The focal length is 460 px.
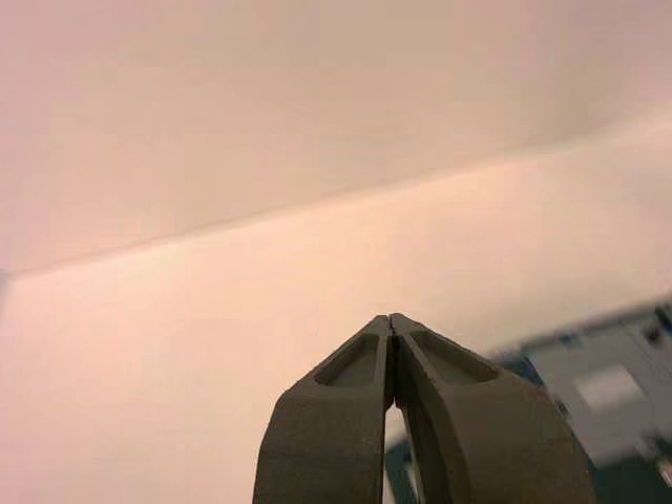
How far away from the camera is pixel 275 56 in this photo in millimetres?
513

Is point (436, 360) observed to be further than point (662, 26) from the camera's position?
No

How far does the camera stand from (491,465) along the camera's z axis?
68 millimetres

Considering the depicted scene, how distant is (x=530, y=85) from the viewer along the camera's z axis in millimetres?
629

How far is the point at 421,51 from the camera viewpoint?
553 mm

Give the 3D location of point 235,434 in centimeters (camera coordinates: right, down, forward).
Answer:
(-9.9, 18.1, 45.5)

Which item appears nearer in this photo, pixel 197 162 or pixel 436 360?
pixel 436 360

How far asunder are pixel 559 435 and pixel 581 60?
27.73 inches

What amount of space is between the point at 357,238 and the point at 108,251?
1.109 ft

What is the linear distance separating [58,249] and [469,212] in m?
0.560

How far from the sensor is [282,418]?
7.6 centimetres

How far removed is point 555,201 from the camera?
0.661 meters

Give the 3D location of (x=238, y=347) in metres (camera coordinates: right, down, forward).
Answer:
(-0.111, 0.110, 0.530)

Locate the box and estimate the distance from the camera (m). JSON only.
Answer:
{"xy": [651, 399], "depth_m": 0.354}

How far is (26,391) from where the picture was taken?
0.514 meters

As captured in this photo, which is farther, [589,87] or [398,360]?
[589,87]

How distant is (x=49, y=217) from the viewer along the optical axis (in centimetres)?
57.4

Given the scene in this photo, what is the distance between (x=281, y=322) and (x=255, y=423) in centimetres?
12.5
